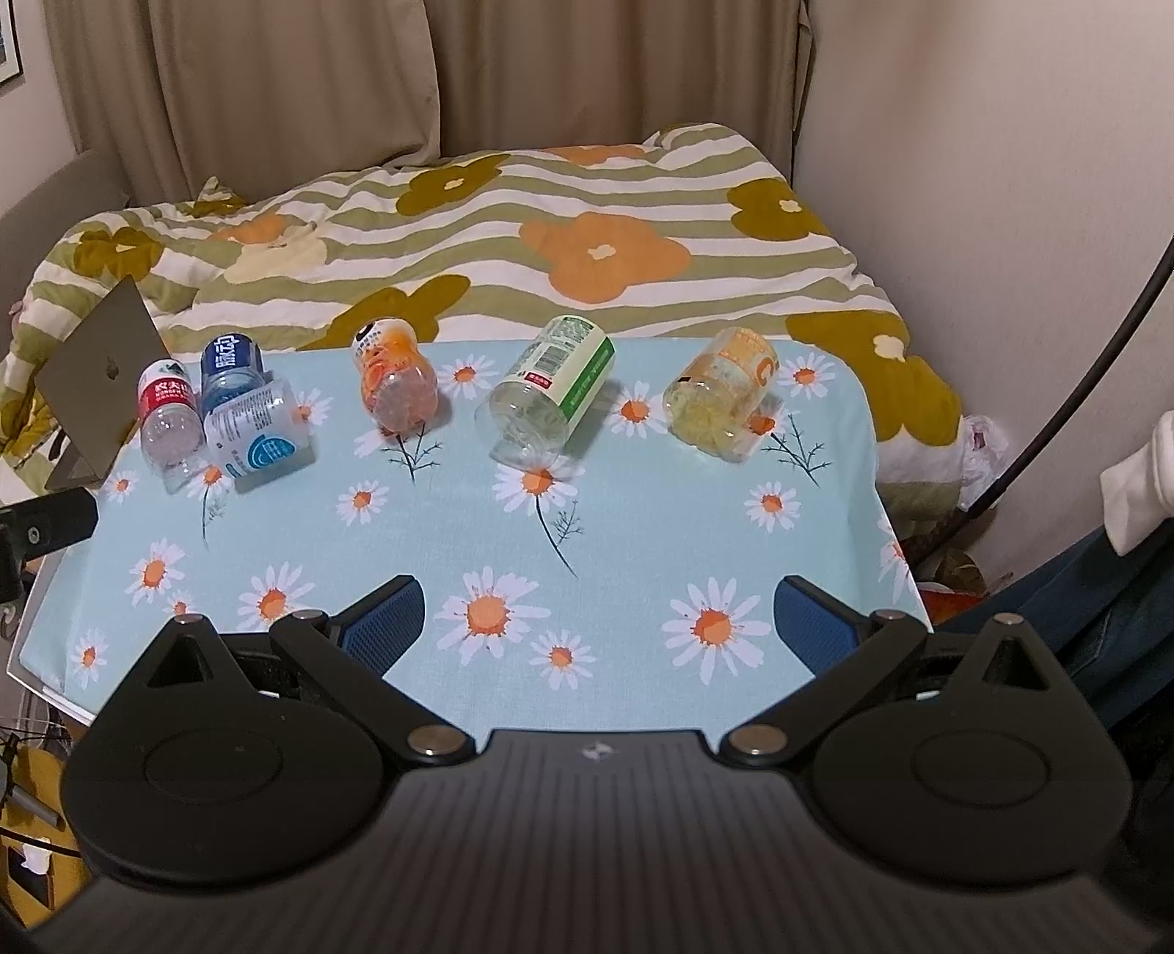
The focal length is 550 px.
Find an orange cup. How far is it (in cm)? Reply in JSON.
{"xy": [393, 382], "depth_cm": 36.4}
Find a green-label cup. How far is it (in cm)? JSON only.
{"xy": [547, 401], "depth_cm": 34.6}
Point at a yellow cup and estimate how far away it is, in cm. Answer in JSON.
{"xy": [723, 393], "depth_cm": 34.7}
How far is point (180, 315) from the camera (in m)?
0.87
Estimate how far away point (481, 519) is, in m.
0.35
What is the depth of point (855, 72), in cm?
85.7
